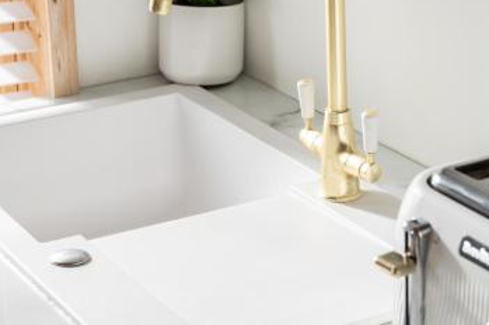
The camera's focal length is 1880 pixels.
[request] Looking at the white ceramic planter @ (x=202, y=44), how wide is it?
[reply] 0.14 m
[request] What's the distance from my viewpoint to the chrome toaster handle @ (x=411, y=268)?
[reply] 1.92 m
[request] Please, the length of the chrome toaster handle @ (x=411, y=268)?
[reply] 0.11 m
